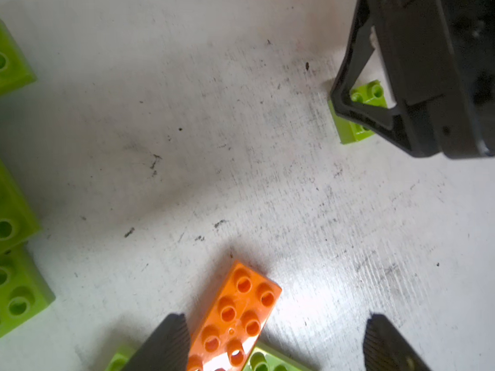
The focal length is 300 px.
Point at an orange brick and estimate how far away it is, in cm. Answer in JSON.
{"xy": [224, 338], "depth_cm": 16.2}
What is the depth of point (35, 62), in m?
0.157
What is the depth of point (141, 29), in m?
0.173
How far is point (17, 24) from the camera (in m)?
0.156
